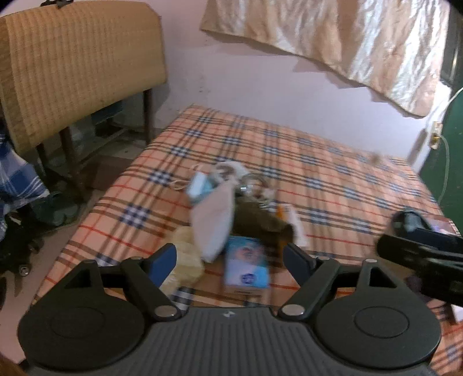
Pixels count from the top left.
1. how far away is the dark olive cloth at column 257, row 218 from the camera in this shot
28.6cm
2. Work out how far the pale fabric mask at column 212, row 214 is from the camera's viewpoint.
26.5cm
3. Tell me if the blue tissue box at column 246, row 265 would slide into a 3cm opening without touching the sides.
no
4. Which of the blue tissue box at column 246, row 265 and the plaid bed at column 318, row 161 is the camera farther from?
the plaid bed
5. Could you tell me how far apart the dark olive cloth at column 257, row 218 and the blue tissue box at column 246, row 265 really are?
6.5cm
